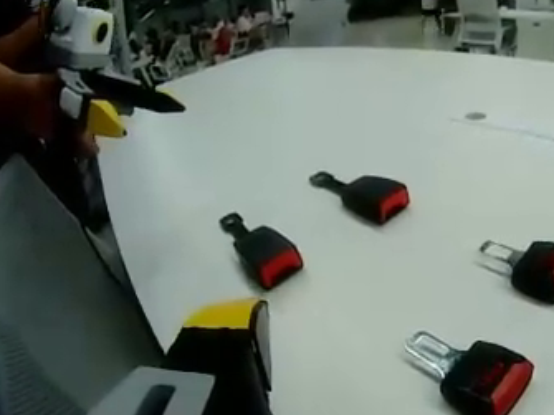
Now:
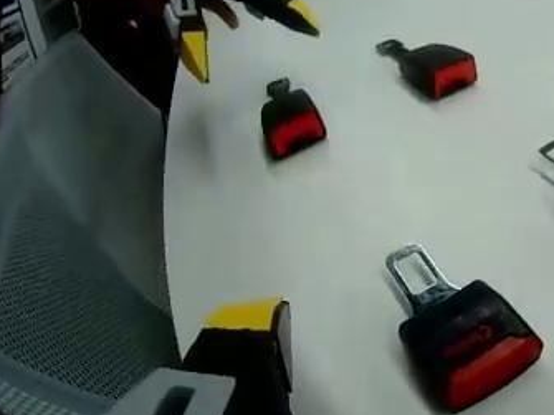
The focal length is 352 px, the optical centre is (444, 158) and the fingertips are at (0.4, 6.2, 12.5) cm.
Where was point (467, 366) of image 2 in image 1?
[495, 391]
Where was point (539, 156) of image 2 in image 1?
[479, 254]
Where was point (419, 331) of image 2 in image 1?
[456, 378]
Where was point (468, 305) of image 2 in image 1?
[482, 353]
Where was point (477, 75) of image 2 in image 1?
[409, 199]
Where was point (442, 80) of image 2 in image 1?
[385, 208]
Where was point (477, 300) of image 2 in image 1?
[485, 349]
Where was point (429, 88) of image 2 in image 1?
[374, 216]
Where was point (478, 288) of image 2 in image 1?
[481, 344]
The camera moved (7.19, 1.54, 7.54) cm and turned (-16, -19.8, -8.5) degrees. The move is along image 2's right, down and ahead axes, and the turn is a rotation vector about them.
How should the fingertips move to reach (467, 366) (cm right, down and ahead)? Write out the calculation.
In image 1: (495, 391)
Lens distortion: large, but it mostly cancels out here
Corrected for the turn = (495, 391) rotated by (16, 19.8, 8.5) degrees = (586, 296)
Disparity in x = 586 - 467 = 119 px
Pixels from centre = 586 - 444 = 142 px
Depth = (focal length × move right - pixels from centre × move ahead) / disparity = (352 × 7.19 - 142 × 7.54) / 119 = (2530.88 - 1070.68) / 119 = 1460.2 / 119 = 12.3 cm
Right of the camera ≈ 0.9 cm
Down from the camera ≈ 8.3 cm
From the fingertips = (right, down, depth) - fingertips = (0.9, 8.3, 12.3) - (0.4, 6.2, 12.5) = (0.5, 2.1, -0.2) cm
Between the fingers? no
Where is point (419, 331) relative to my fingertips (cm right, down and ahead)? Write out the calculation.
In image 1: (456, 378)
Lens distortion: large, but it mostly cancels out here
Corrected for the turn = (456, 378) rotated by (16, 19.8, 8.5) degrees = (550, 275)
Disparity in x = 550 - 419 = 131 px
Pixels from centre = 550 - 444 = 106 px
Depth = (focal length × move right - pixels from centre × move ahead) / disparity = (352 × 7.19 - 106 × 7.54) / 131 = (2530.88 - 799.24) / 131 = 1731.64 / 131 = 13.2 cm
Right of the camera ≈ -1.1 cm
Down from the camera ≈ 7.1 cm
From the fingertips = (right, down, depth) - fingertips = (-1.1, 7.1, 13.2) - (0.4, 6.2, 12.5) = (-1.5, 0.9, 0.7) cm
Between the fingers? maybe
